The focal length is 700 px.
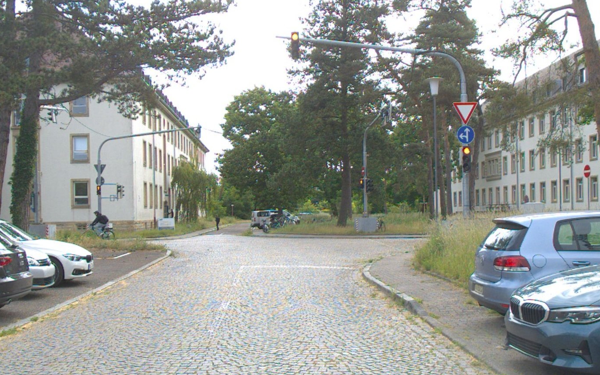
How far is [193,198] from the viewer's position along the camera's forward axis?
75539 mm

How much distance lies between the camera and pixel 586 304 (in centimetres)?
619

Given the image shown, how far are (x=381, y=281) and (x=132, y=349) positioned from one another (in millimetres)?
7702

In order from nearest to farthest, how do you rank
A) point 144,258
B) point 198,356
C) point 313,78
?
point 198,356
point 144,258
point 313,78

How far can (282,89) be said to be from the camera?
2107 inches

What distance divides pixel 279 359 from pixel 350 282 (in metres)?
8.85

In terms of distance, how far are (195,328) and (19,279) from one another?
3.13 metres

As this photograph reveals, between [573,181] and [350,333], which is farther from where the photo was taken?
[573,181]

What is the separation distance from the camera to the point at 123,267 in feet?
69.7

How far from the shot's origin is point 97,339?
883 cm

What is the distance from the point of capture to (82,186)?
59.1m

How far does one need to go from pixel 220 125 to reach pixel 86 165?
14.4m

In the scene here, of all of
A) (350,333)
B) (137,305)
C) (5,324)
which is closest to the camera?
(350,333)

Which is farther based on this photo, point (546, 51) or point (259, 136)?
point (259, 136)

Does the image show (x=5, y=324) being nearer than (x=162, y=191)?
Yes

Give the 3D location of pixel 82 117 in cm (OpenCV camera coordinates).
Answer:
(-1740, -534, 5627)

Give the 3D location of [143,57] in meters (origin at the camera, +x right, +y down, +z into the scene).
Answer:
(-5.56, -4.39, 25.18)

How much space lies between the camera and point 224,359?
7.37 metres

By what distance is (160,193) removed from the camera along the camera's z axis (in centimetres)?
6933

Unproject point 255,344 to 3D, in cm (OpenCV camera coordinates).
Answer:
(-51, 175, 815)

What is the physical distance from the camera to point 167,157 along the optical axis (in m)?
75.5

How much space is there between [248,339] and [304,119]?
42.1 m

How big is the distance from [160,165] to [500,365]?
6461 centimetres
